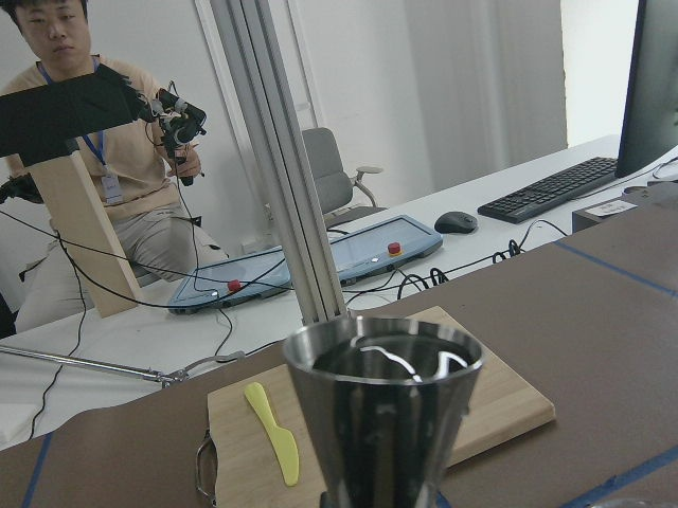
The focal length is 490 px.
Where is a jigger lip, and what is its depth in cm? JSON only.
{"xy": [300, 355], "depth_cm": 26.4}
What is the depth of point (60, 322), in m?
1.26
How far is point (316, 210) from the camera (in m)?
0.64
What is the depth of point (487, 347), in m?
0.60
